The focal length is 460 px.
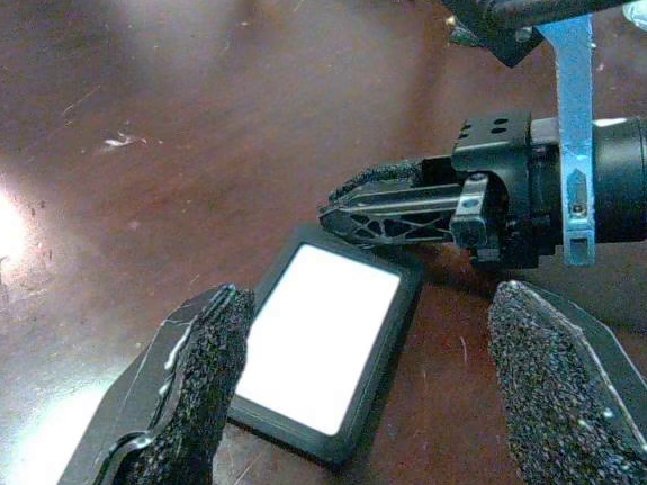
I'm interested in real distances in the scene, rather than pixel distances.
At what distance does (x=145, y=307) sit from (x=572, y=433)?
0.590ft

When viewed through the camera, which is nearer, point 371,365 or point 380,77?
point 371,365

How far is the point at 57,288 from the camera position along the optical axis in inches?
8.31

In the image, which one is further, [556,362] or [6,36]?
[6,36]

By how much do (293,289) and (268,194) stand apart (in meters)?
0.067

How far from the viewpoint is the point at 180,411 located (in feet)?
0.226

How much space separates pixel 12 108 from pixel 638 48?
459 mm

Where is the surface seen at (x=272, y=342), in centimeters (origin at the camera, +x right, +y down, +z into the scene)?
(-2.1, 4.2, 19.4)

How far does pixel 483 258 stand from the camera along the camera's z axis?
0.185 metres

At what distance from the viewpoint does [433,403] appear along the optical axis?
181mm

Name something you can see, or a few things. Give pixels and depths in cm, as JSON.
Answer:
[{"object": "black-framed white card", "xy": [323, 341], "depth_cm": 19.4}]

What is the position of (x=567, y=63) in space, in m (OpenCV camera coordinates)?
(0.075, -0.055, 0.140)

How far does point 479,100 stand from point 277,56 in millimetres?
152

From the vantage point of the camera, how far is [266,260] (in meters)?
0.225

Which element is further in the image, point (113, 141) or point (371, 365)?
point (113, 141)

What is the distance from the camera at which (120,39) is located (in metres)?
0.354

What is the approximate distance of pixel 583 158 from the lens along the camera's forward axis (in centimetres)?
15.8

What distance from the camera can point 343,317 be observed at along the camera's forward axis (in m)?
0.201
